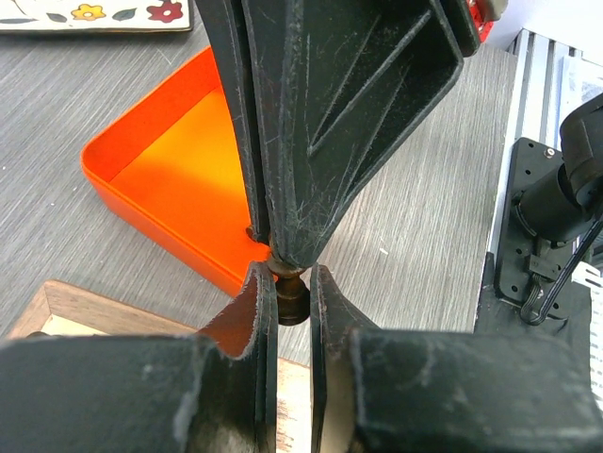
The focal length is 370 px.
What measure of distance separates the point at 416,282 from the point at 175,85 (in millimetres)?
278

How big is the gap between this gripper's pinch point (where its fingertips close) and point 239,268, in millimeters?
170

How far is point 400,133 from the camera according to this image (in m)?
0.114

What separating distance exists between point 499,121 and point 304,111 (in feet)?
1.400

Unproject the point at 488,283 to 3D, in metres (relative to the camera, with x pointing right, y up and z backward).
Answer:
(0.174, -0.051, -0.343)

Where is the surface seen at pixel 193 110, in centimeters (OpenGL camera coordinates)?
(-11.0, 11.8, -37.2)

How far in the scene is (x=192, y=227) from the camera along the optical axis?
1.049 ft

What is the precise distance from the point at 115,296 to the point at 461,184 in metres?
0.344

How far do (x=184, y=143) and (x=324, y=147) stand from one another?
284 mm

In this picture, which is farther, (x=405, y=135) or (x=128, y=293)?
(x=128, y=293)

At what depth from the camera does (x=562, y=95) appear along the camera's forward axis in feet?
1.547

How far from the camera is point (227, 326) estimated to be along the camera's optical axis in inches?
3.33

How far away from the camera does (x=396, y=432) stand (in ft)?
0.107

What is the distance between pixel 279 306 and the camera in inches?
5.12

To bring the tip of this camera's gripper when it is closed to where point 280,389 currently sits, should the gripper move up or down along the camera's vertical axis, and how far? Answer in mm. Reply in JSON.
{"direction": "down", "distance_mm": 93}

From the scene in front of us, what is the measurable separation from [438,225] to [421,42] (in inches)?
11.09

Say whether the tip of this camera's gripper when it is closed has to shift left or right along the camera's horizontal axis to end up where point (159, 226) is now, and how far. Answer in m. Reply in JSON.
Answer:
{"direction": "left", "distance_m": 0.099}

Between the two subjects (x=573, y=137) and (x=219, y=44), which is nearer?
(x=219, y=44)

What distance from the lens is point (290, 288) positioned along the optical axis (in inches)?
5.05

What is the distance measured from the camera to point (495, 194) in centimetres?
38.9

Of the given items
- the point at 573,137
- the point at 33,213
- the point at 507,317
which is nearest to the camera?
the point at 573,137

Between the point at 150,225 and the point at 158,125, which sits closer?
the point at 150,225

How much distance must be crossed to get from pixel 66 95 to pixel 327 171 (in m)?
0.366

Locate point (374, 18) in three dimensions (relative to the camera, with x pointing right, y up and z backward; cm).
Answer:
(1.9, 5.5, -9.6)

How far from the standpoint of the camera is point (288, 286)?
0.420 feet

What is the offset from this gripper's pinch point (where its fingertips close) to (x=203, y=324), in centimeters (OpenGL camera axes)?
(-7.5, -5.7, -14.1)

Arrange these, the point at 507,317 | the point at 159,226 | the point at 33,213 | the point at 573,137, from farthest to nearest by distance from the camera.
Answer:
the point at 507,317, the point at 33,213, the point at 573,137, the point at 159,226
